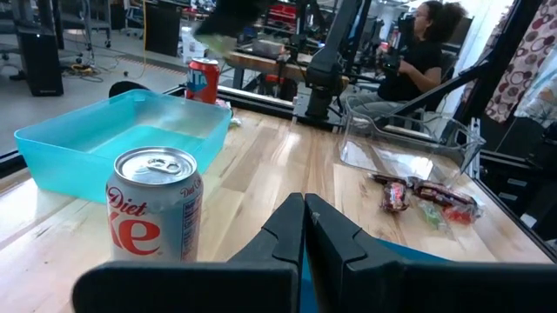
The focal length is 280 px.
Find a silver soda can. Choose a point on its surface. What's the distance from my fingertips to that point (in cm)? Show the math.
Where the fingertips would meet: at (306, 208), depth ≈ 11.0 cm
Silver soda can: at (155, 183), depth ≈ 18.0 cm
Ahead = object depth - fingertip depth = 18.0 - 11.0 = 7.0 cm
Right of the fingertips ≈ -9.0 cm
Down from the fingertips ≈ -0.4 cm
Total distance = √(ahead² + right² + down²) = √(7.0² + (-9.0)² + (-0.4)²) = 11.4 cm
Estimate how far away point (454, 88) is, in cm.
65.8
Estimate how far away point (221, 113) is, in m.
0.514
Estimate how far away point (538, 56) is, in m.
2.779
